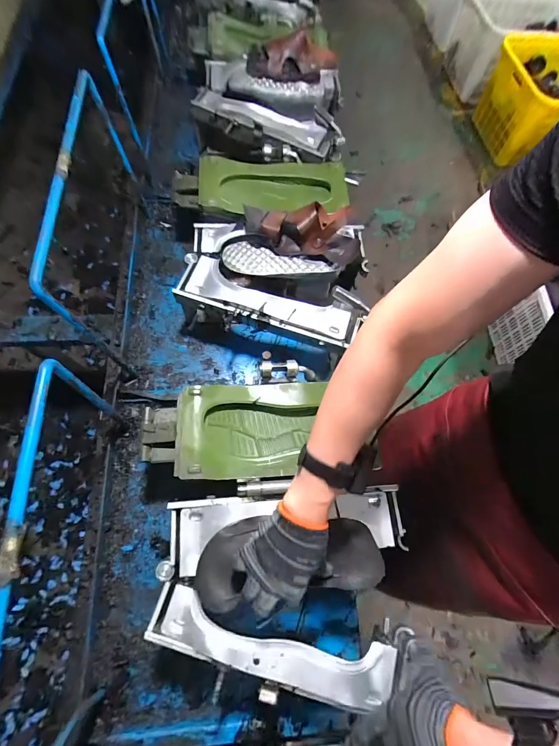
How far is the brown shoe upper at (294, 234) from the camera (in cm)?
72.4
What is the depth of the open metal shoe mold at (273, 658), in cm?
54.4
